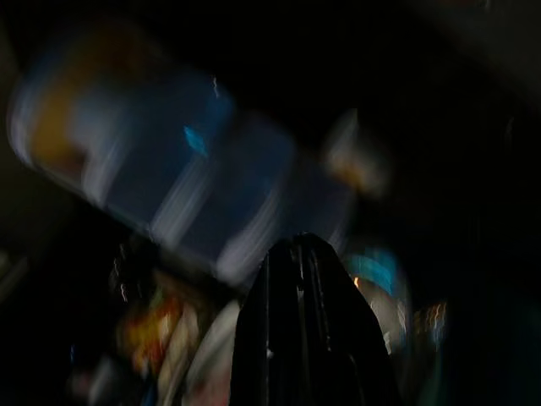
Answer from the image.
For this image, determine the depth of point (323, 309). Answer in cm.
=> About 7.2 centimeters.
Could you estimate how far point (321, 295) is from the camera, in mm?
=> I'd estimate 75 millimeters.
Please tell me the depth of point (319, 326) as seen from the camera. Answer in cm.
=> It's roughly 6.9 centimeters from the lens.
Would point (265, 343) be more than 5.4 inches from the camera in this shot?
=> no
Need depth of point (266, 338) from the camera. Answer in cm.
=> It's roughly 6.9 centimeters from the lens.
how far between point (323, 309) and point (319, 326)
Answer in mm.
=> 4 millimeters or so.
